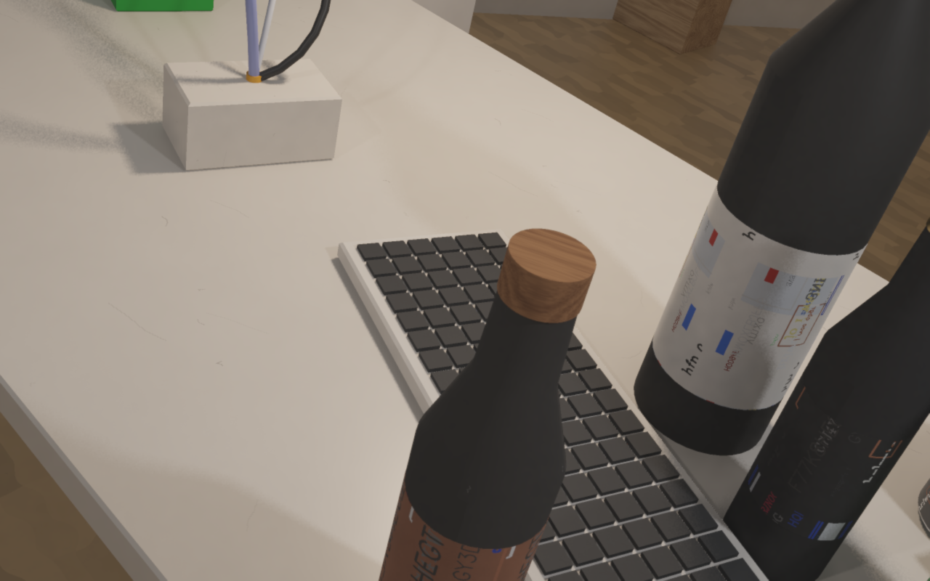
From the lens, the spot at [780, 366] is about 0.568 metres away.
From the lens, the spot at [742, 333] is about 0.553 metres away.
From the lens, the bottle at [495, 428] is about 0.346 metres away.
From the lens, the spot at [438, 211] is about 0.767 metres away.
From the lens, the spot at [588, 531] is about 0.519 metres away.
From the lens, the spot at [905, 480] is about 0.626 metres away.
